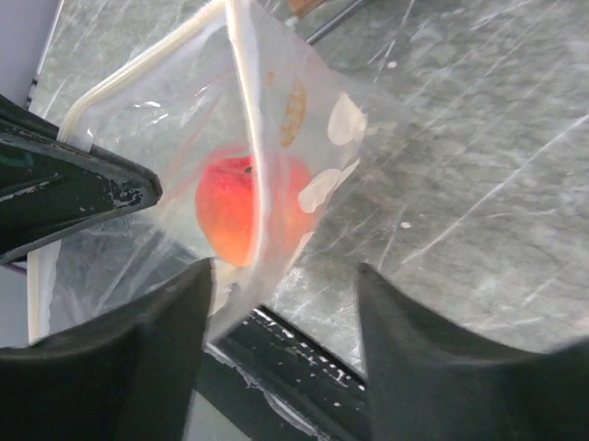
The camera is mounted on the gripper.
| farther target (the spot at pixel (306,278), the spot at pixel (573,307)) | the spot at pixel (306,278) |
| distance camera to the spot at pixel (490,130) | 31.3 cm |
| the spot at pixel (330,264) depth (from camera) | 37.0 cm |
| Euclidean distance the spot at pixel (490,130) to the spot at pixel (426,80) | 6.8 cm |
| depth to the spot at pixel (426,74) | 33.7 cm |
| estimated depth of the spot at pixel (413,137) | 34.0 cm |
